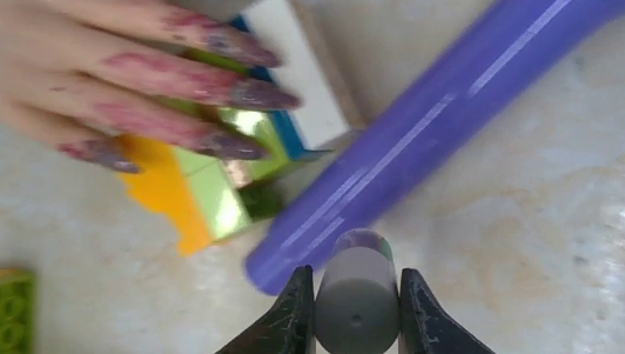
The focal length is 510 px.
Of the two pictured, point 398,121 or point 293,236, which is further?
point 293,236

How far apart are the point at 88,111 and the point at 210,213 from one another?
0.203ft

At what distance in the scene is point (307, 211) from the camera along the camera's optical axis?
216mm

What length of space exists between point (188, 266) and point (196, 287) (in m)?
0.012

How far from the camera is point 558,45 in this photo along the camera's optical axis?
17.5 centimetres

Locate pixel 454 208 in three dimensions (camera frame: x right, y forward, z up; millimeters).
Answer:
(64, 222, -14)

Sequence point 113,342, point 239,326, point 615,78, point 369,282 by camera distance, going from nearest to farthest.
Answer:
point 369,282
point 615,78
point 239,326
point 113,342

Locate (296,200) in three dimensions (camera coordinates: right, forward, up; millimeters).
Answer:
(-6, 223, -10)

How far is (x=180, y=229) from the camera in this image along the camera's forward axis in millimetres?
236

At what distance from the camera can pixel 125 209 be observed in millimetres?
283

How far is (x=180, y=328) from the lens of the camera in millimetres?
276

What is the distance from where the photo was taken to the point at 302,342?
112 millimetres

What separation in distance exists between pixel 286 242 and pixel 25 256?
17.7 cm

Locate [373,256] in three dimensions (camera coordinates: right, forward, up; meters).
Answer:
(0.018, 0.149, -0.024)

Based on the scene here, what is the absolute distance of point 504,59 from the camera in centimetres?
17.9

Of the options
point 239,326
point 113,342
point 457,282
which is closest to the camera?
point 457,282

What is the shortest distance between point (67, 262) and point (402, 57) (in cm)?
21.6

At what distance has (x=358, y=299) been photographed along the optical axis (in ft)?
0.420

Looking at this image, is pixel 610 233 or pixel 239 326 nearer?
pixel 610 233

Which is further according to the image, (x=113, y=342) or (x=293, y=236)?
(x=113, y=342)

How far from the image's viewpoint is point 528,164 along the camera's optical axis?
0.690 ft

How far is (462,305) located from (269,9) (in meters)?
0.152

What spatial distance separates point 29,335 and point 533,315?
0.278m
